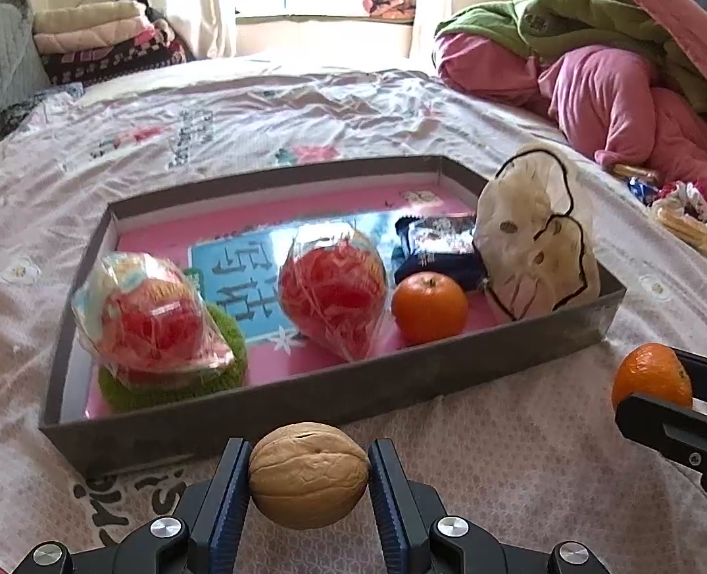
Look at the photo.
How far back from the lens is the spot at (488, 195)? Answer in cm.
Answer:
20.9 centimetres
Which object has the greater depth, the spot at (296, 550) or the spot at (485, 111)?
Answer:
the spot at (485, 111)
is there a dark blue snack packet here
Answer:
yes
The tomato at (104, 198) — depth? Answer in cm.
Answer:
There isn't a tomato in this view.
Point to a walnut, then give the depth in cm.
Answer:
(309, 477), 9.4 centimetres
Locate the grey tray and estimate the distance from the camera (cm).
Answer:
(321, 401), 15.3 centimetres
